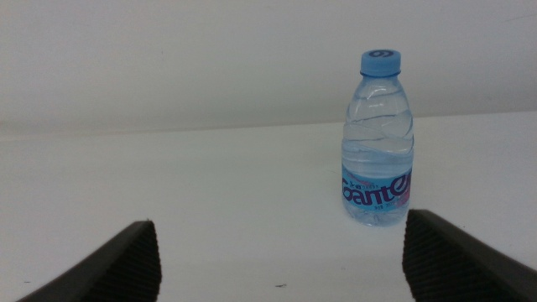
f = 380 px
[request] Scanning the photo bottom row first and moving up, which gets encountered earlier, the bottle at (x=377, y=143) or the blue cap at (x=381, y=59)?
[A] the bottle
[B] the blue cap
[reply] [A] the bottle
[request] Turned upside down by a half turn, would the image show the bottle at (x=377, y=143) in its left half?
[A] yes
[B] no
[reply] [A] yes
[request] For the shortest reach from an image edge to the blue cap at (x=381, y=59), should the arm enter from the right or left edge?
[A] right
[B] left
[reply] [A] right
